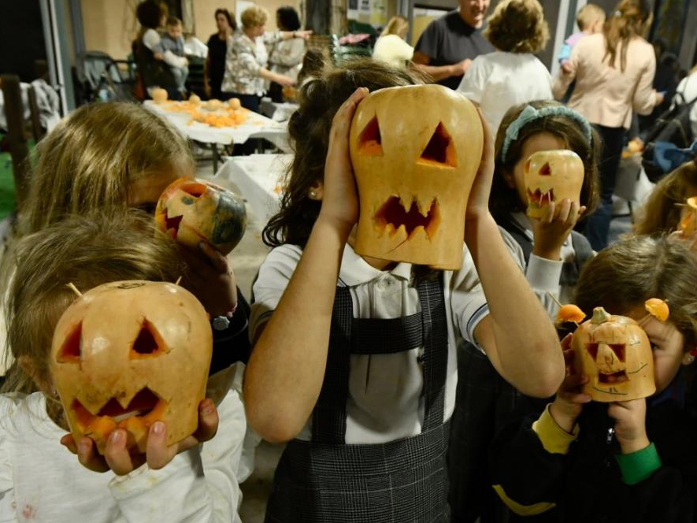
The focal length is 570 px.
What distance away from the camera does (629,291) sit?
1.23 m

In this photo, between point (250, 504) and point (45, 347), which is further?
point (250, 504)

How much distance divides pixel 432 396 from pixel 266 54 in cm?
609

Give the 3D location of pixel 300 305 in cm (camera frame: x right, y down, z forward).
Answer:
(-6, 6, 79)

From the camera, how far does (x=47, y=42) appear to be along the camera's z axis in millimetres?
6752

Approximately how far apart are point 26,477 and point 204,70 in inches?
308

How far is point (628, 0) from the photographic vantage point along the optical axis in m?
3.73

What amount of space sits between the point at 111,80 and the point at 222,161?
1985 mm

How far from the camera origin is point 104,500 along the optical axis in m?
0.97

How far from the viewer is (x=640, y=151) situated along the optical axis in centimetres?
467

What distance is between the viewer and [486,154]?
79 cm

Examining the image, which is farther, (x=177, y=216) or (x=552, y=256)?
(x=552, y=256)

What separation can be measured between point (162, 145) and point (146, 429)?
91cm

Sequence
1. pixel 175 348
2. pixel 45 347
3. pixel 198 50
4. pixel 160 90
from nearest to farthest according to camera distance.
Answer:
pixel 175 348, pixel 45 347, pixel 160 90, pixel 198 50

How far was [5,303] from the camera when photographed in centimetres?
112

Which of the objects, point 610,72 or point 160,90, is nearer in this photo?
point 610,72

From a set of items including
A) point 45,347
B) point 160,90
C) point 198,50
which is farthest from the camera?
point 198,50

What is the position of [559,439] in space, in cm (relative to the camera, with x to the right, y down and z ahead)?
(43, 36, 113)

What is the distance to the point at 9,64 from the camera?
1278 cm

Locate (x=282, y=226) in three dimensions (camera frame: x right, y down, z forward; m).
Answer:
(-0.13, -0.07, 1.18)

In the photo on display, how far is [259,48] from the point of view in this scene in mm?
6210

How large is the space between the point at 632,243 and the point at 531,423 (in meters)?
0.50

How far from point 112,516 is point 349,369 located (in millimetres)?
455
